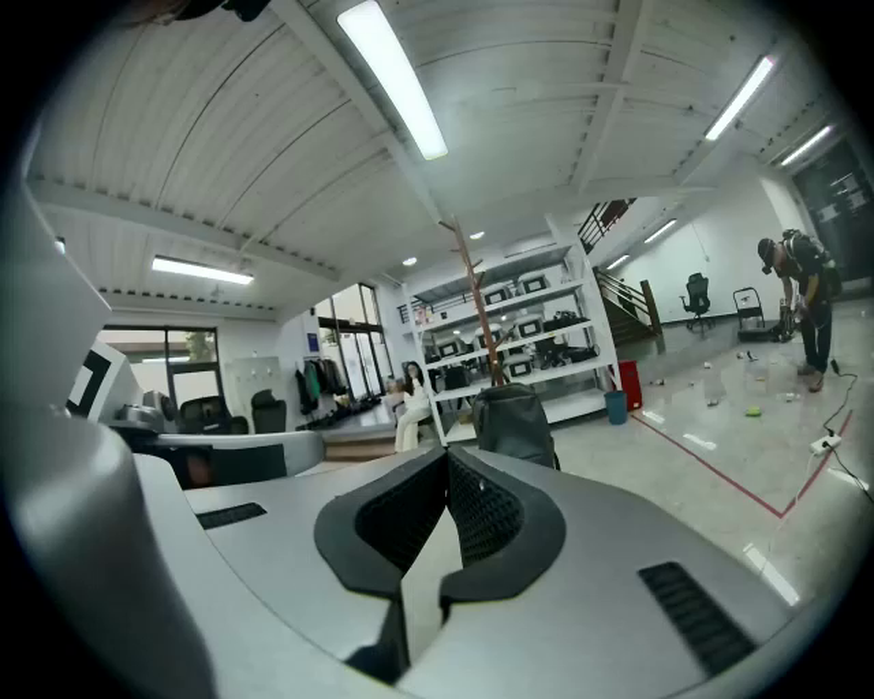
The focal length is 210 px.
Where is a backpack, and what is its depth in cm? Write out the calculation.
Location: (512, 423)
Opposite edges: (477, 438), (547, 422)
Size in pixels = √((547 − 477)² + (438 − 422)²) = 72 px
True size ≈ 27.1 cm
Depth = focal length × true size ÷ size in pixels = 210 × 27.1 ÷ 72 = 79.0 cm
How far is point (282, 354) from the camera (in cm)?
345.5
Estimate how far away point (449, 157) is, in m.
1.55
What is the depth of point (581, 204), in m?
2.12
